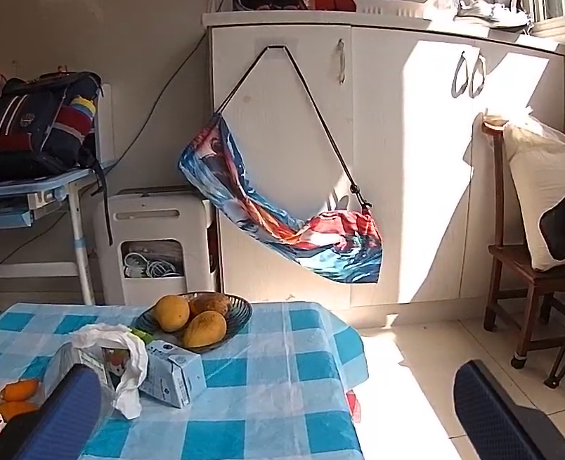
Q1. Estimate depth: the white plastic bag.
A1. Depth: 40 cm.

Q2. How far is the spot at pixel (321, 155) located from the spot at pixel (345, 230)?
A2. The distance is about 23 cm.

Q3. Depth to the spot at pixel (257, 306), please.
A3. Close to 61 cm.

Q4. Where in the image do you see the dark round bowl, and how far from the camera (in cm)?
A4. (239, 321), 53 cm

